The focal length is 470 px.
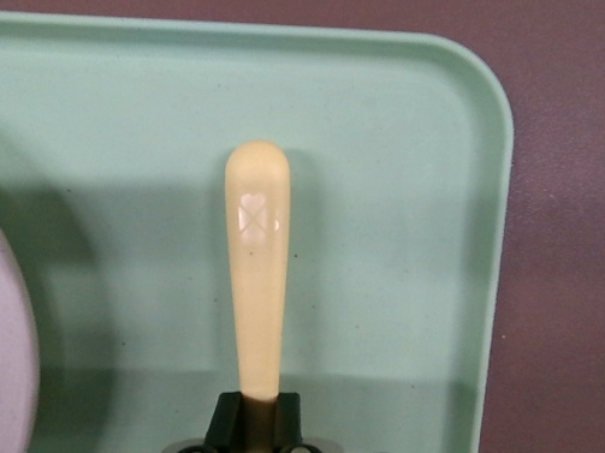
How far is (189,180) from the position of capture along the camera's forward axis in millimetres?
169

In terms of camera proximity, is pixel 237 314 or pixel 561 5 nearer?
pixel 237 314

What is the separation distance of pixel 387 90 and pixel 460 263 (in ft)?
0.222

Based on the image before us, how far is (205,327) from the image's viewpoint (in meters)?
0.172

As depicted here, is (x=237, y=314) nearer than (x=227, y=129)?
Yes

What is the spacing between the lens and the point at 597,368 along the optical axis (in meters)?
0.177

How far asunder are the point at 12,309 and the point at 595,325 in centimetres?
21.8

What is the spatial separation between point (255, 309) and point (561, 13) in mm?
148

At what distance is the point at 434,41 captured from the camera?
0.155m

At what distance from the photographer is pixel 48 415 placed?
173 mm

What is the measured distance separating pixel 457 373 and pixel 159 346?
0.113 m

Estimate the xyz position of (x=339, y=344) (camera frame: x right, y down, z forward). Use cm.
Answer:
(1.4, 4.4, 17.3)

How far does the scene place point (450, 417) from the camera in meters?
0.174

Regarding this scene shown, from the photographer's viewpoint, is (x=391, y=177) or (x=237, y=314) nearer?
(x=237, y=314)

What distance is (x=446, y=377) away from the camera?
0.174 metres

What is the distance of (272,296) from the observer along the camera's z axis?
0.142 m

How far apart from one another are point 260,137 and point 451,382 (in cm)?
11.6

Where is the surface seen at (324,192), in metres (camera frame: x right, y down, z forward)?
(0.008, -0.012, 0.169)

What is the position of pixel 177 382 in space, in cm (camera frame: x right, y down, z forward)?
(-4.8, 6.0, 17.3)

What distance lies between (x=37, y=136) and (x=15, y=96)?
0.63 inches

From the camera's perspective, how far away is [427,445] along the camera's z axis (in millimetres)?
175
